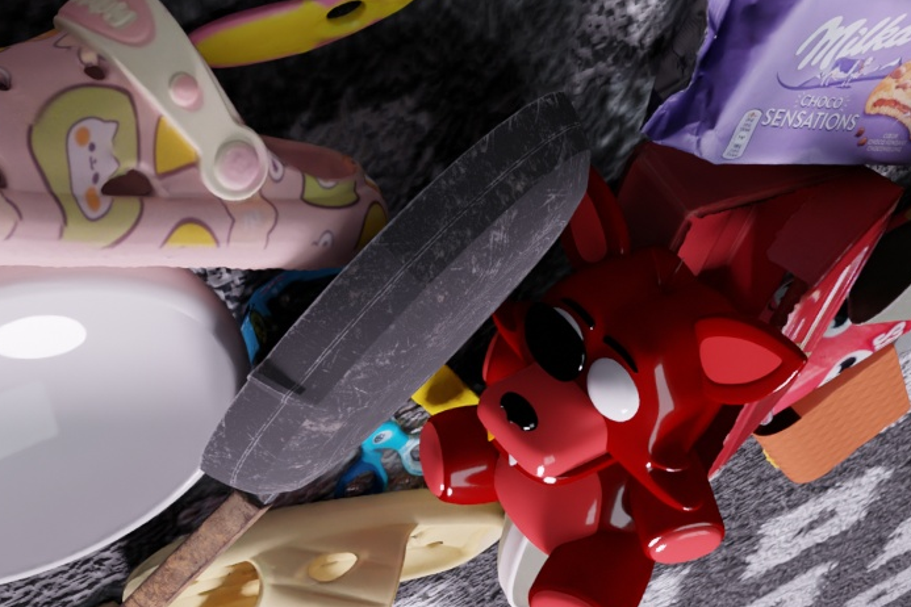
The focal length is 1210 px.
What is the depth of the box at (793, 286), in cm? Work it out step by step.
Edge pixels: (712, 164), (712, 477)
Actual size ≈ 16.6 cm
Apparent size = 477 - 164 = 313 px
Depth = focal length * actual size / apparent size = 1210 * 16.6 / 313 = 64.2 cm
